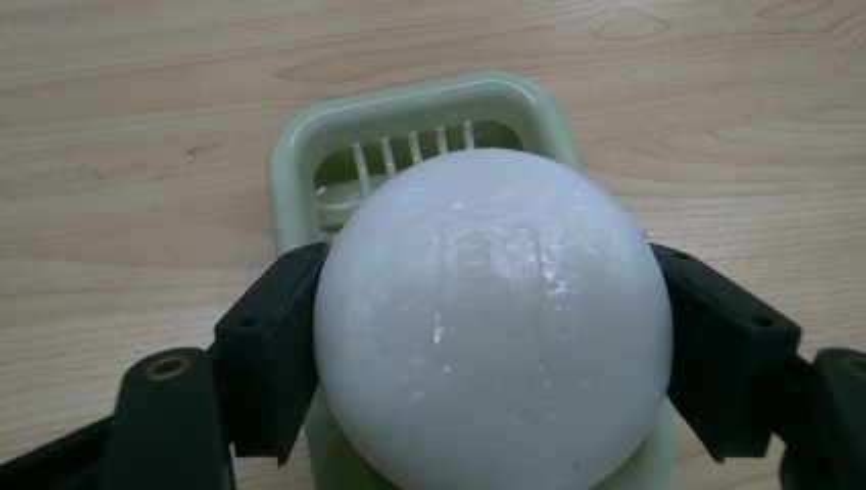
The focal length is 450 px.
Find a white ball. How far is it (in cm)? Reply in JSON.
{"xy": [495, 341], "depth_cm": 6.8}
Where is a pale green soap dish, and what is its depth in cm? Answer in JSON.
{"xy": [364, 135], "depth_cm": 13.3}
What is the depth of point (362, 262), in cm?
7.5
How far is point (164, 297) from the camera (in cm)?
14.2
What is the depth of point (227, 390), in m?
0.07
